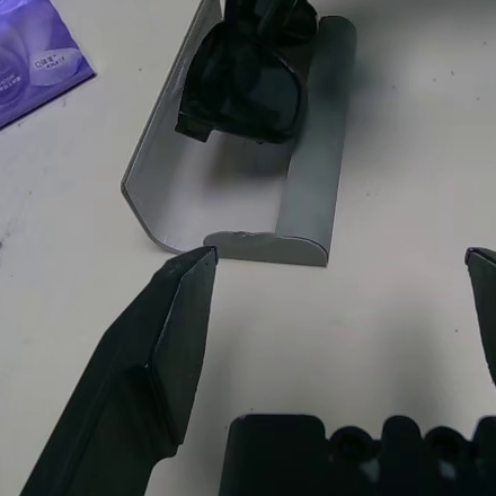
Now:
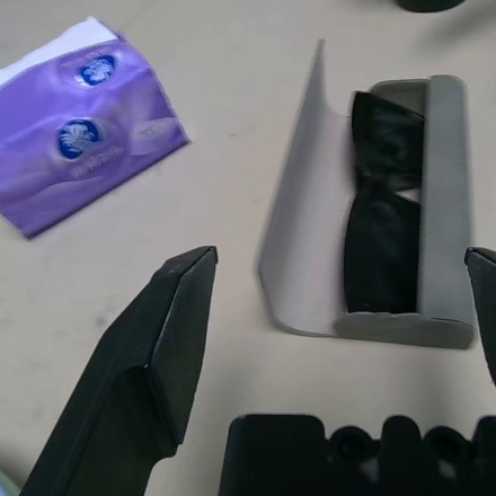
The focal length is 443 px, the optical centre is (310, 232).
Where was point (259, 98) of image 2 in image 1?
[169, 33]
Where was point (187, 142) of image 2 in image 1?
[93, 75]
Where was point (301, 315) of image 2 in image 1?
[181, 237]
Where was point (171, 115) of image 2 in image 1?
[74, 46]
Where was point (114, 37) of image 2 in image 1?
out of view
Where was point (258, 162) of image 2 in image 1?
hidden
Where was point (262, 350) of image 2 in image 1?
[144, 268]
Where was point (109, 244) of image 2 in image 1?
[11, 173]
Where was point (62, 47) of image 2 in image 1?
out of view
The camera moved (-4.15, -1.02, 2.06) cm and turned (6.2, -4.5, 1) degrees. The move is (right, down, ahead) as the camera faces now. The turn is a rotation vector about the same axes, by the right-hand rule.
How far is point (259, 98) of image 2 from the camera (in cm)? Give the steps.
Same point in image 1: (169, 33)
Lens distortion: small
With the camera's turn undone = (169, 33) rotated by (-6.2, 4.5, -1) degrees = (208, 94)
Shift in x = 208 − 259 = -51 px
Pixels from centre = 208 − 310 = -102 px
Depth = (focal length × move right − pixels from centre × move ahead) / shift = (443 × (-4.15) − (-102) × 2.06) / (-51) = (-1838.45 − (-210.12)) / (-51) = -1628.33 / (-51) = 31.9 cm
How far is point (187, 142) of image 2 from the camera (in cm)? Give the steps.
Same point in image 1: (93, 75)
Lens distortion: small
With the camera's turn undone = (93, 75) rotated by (-6.2, 4.5, -1) degrees = (138, 135)
Shift in x = 138 − 187 = -49 px
Pixels from centre = 138 − 310 = -172 px
Depth = (focal length × move right − pixels from centre × move ahead) / shift = (443 × (-4.15) − (-172) × 2.06) / (-49) = (-1838.45 − (-354.32)) / (-49) = -1484.13 / (-49) = 30.3 cm
